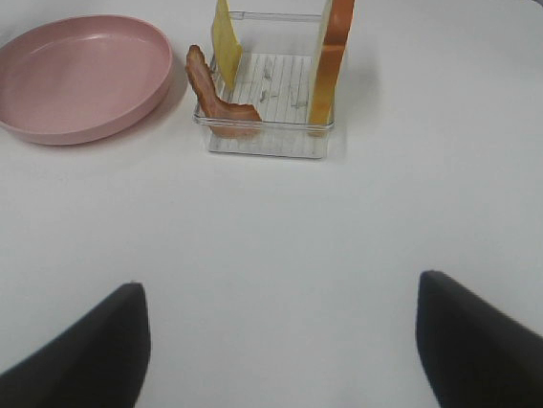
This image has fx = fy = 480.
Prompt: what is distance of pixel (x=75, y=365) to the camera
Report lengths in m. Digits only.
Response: 0.082

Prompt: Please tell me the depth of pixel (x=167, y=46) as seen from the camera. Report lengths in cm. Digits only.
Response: 54.5

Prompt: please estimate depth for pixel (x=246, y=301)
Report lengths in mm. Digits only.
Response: 382

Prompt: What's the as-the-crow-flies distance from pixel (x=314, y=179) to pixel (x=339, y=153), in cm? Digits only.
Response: 4.4

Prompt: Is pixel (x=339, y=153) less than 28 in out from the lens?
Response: Yes.

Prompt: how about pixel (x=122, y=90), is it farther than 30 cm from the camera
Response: Yes.

